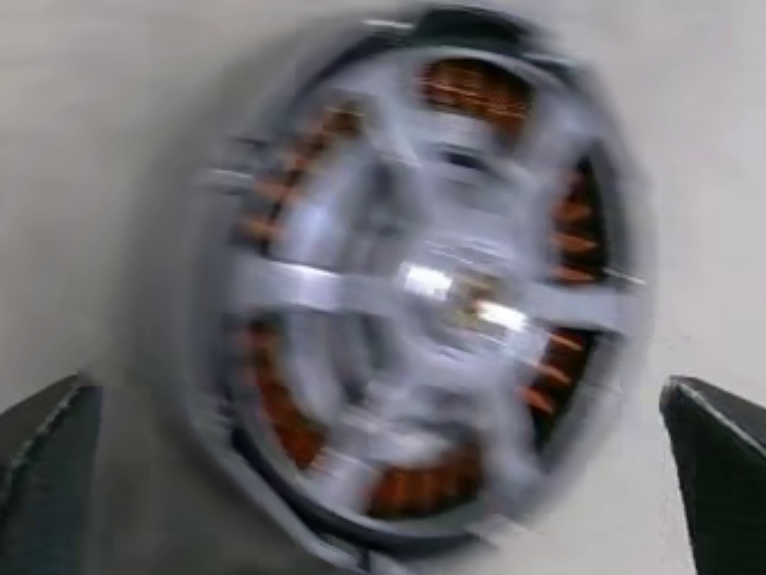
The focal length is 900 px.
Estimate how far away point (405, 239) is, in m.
0.15
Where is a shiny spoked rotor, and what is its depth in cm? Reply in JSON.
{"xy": [414, 289], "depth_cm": 15.1}
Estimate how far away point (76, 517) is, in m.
0.09
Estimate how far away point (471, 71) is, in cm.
15.5
